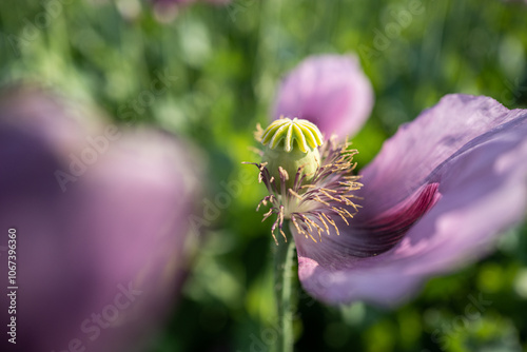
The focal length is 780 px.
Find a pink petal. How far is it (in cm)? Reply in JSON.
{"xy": [327, 94], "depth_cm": 24.7}
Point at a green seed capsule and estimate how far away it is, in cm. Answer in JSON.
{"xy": [292, 148], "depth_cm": 21.1}
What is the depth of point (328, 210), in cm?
22.4
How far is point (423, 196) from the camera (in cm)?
20.1
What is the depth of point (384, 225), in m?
0.219
